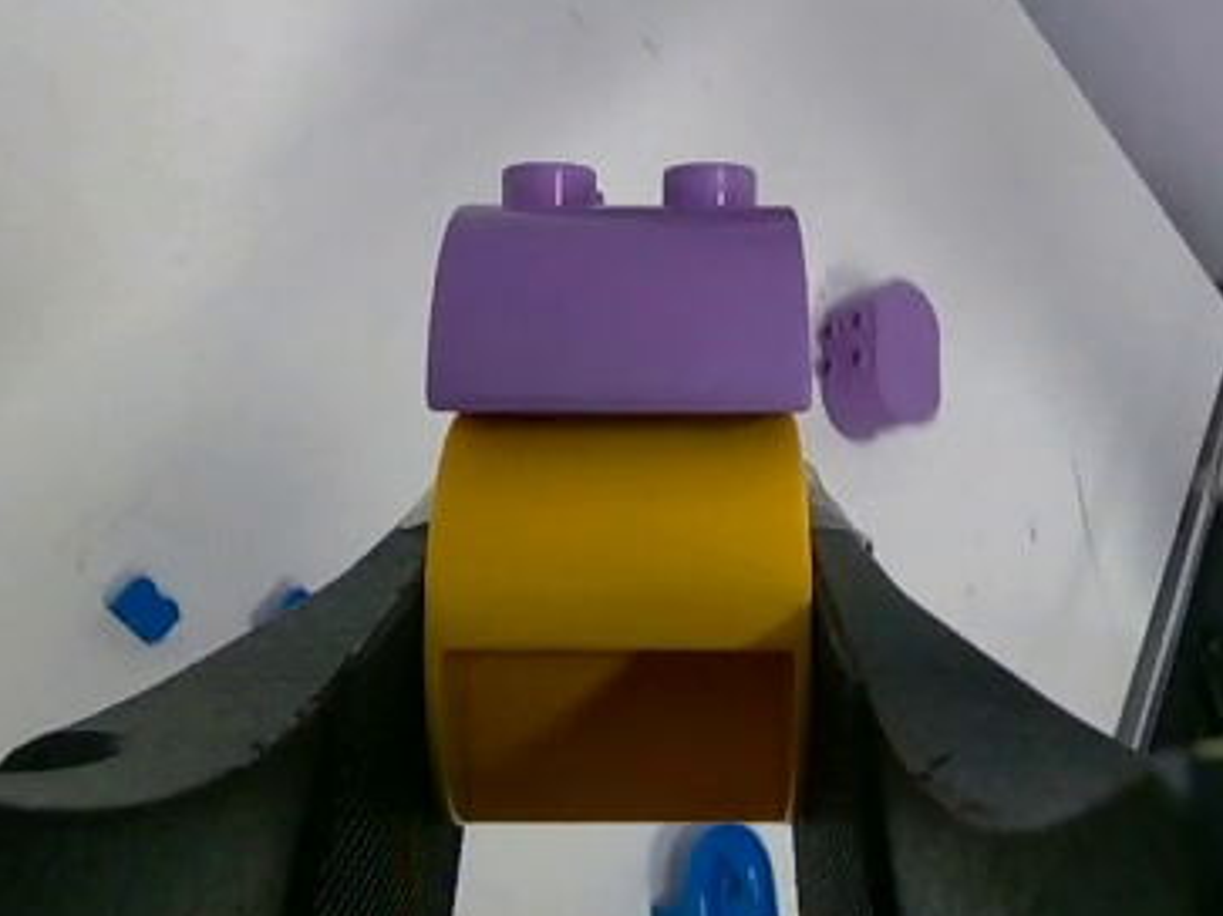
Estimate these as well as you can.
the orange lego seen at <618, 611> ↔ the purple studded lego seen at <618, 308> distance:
1 inch.
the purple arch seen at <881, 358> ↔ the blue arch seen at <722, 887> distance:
8 inches.
